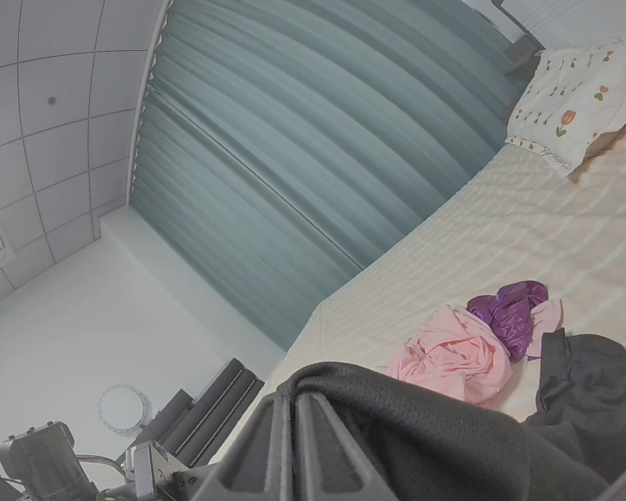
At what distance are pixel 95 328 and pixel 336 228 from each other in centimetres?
275.4

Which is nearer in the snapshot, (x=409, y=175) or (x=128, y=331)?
(x=409, y=175)

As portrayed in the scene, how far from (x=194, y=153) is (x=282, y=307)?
171.0 centimetres

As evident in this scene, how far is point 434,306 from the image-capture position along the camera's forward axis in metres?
0.653

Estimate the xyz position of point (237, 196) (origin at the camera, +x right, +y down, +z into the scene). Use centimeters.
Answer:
(-64.0, -46.4, 212.2)

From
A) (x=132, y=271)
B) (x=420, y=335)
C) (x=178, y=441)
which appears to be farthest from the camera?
(x=132, y=271)

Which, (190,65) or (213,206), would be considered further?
(213,206)

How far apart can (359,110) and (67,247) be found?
3.423m

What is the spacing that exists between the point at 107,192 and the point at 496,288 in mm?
3455

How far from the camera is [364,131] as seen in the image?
150.0 centimetres

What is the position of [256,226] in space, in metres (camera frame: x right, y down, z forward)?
(-0.494, -0.214, 2.200)

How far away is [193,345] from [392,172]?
8.937 feet

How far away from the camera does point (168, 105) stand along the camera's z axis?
191.2 centimetres

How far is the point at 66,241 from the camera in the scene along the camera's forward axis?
2.230 m

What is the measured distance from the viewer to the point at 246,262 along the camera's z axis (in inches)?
97.83

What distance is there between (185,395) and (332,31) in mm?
3123

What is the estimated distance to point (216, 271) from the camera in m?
2.769

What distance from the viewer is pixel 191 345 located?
267.9cm

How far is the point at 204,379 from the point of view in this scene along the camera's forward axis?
100.08 inches

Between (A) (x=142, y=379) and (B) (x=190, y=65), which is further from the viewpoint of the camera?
(A) (x=142, y=379)

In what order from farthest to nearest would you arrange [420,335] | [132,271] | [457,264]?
1. [132,271]
2. [457,264]
3. [420,335]

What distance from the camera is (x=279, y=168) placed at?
1.846 metres

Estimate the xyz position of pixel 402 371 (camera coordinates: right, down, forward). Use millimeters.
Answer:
(157, 204, 406)
